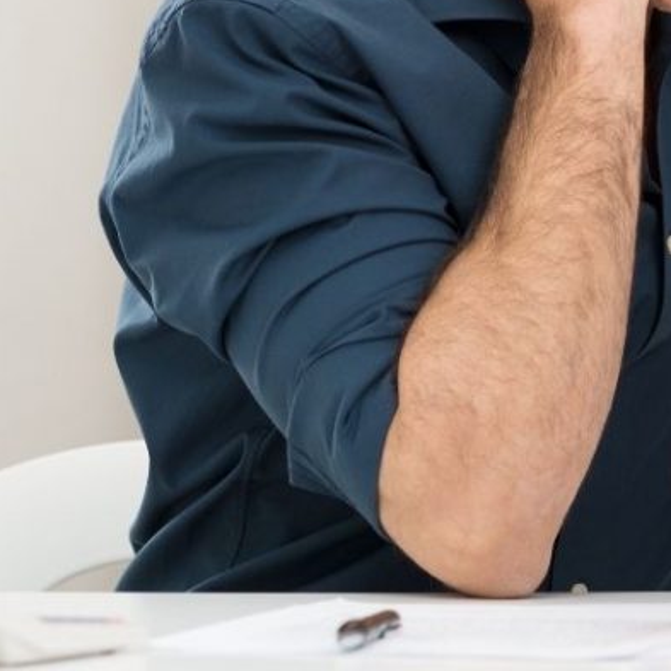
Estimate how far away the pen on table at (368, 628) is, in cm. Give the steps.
Edges: (335, 639), (401, 621)
Actual span ≈ 2.7 cm
Span in the image = √((401 - 335)² + (639 - 621)²) = 68 px
Focal length ≈ 4270 px
Depth = focal length × actual span / span in the image = 4270 × 2.7 / 68 = 169.5 cm
